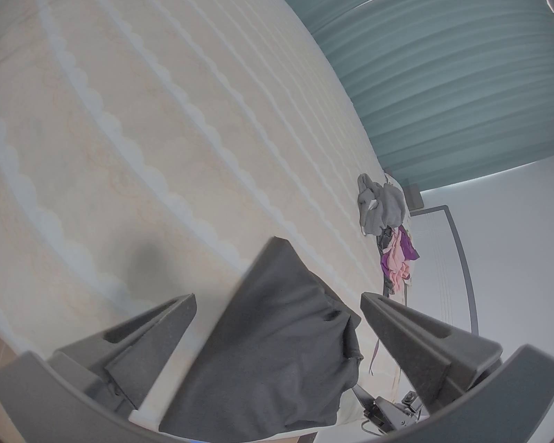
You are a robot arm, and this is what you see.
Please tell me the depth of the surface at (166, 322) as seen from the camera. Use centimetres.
6.4 cm
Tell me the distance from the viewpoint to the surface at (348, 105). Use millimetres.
795 mm
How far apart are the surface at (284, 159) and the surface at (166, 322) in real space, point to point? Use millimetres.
237 mm
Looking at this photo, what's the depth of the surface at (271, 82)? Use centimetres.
26.3 cm
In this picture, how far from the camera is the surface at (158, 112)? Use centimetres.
12.4 cm
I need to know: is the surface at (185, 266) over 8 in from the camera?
no
